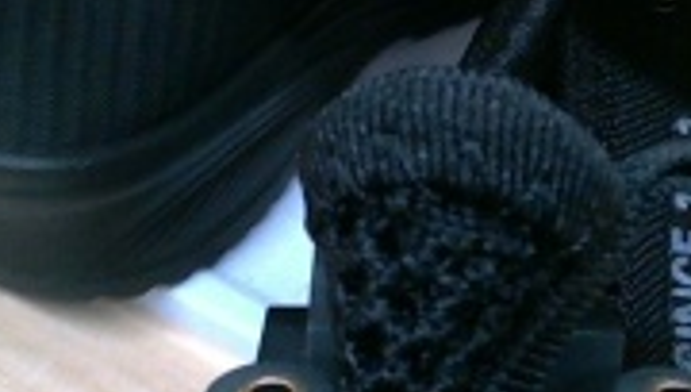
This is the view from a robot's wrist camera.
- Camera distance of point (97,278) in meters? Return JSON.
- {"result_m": 0.172}
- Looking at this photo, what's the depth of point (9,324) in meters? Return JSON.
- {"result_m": 0.194}
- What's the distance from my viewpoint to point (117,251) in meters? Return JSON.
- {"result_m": 0.169}
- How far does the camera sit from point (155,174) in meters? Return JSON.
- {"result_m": 0.167}
